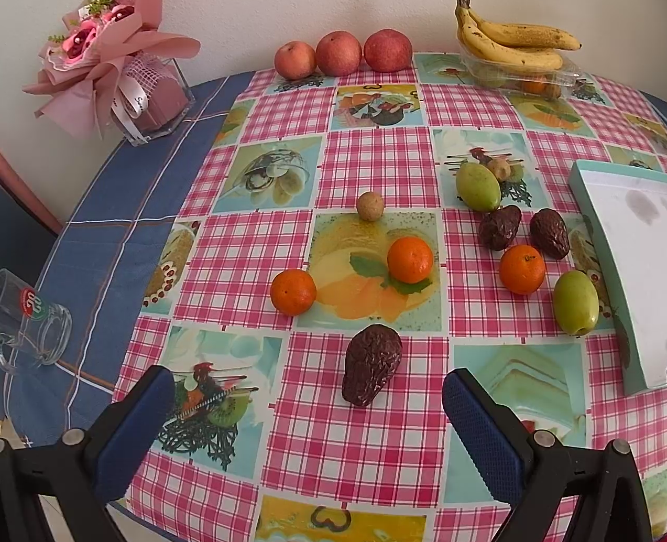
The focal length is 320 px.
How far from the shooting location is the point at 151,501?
184mm

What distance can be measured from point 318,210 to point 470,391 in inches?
9.79

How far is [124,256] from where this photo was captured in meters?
0.338

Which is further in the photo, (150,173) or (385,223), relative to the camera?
(150,173)

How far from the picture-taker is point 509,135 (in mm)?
318

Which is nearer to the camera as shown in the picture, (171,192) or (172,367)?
(172,367)

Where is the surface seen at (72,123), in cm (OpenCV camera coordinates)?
(-38.9, -22.8, 33.0)

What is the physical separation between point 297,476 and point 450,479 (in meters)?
0.105

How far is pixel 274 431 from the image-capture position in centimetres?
21.0

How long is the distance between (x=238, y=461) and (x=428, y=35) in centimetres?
64.5

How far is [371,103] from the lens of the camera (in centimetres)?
38.6

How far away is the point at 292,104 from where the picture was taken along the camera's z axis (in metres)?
0.421

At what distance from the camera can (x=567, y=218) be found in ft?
0.837

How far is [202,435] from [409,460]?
157mm

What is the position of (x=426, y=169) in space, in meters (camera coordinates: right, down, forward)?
(0.099, -0.106, 0.317)

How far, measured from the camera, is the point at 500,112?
0.338 m

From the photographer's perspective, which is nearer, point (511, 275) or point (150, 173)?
point (511, 275)

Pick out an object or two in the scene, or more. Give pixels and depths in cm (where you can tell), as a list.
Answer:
- lone avocado [371,365]: 19.9 cm
- tipped glass mug [22,324]
- bouquet [111,45]: 26.2 cm
